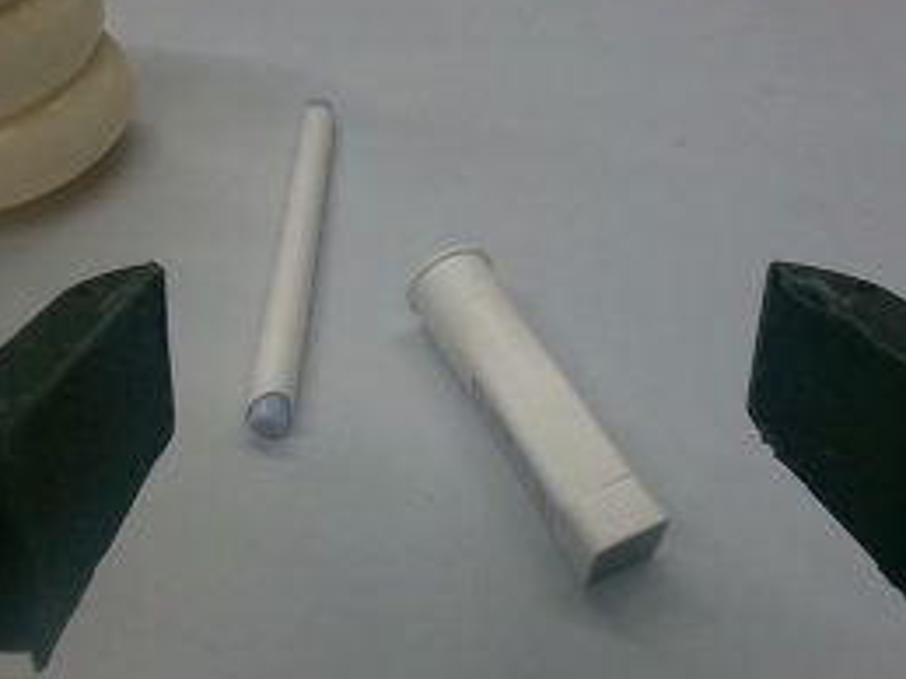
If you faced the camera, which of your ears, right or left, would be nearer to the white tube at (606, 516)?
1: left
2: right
1
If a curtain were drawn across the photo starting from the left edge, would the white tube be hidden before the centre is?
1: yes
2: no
2
